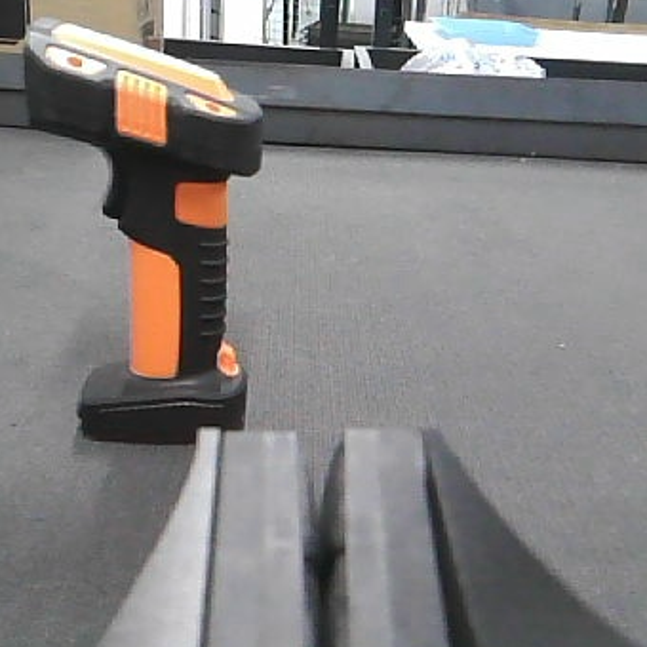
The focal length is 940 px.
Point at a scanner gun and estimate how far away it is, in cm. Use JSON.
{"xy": [153, 244], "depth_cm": 41.5}
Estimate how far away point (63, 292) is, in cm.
59.7
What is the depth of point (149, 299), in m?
0.425
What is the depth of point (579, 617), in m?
0.081
